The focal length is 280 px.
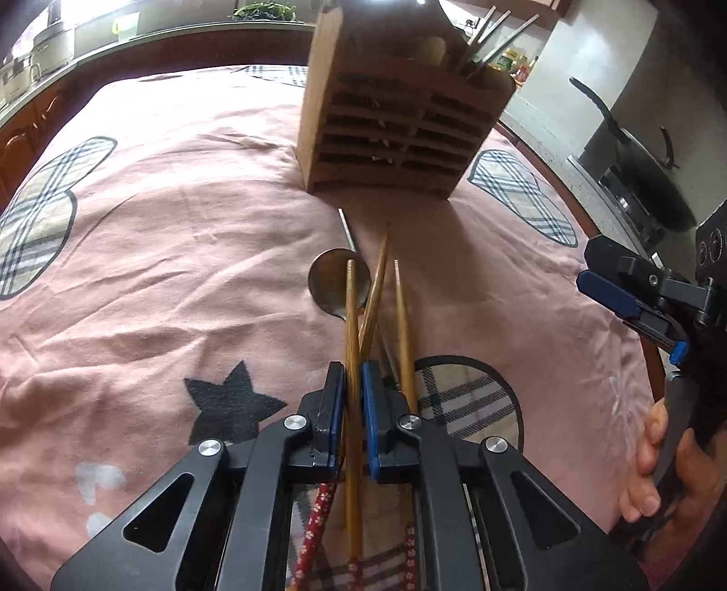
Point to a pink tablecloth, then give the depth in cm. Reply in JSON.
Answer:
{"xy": [182, 237], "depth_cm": 14.6}

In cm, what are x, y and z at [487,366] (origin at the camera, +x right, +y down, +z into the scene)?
(8.5, 4.2, 15.5)

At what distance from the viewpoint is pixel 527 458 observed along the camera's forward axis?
13.0 cm

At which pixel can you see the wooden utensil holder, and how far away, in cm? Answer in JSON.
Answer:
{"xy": [400, 127], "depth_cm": 16.9}

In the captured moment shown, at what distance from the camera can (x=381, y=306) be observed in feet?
0.518

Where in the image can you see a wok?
(645, 173)

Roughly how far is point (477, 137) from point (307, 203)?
0.494 ft

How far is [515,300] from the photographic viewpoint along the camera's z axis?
19.2 cm

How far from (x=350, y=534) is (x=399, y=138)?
0.761 feet

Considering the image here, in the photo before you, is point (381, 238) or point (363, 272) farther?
point (381, 238)

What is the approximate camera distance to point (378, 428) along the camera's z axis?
0.253ft

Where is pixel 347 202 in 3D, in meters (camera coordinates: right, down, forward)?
(-0.002, -0.070, 0.197)

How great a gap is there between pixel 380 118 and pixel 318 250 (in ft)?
0.325

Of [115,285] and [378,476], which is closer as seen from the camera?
[378,476]

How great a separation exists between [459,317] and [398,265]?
0.168 ft

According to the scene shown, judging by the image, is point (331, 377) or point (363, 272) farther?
point (363, 272)

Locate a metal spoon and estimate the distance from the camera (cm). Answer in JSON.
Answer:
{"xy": [334, 284], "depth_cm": 15.4}

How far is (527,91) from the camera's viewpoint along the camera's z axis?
0.616 meters

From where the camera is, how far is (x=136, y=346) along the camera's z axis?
10.5 cm

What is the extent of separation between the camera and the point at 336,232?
179 mm

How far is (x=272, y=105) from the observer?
0.871ft
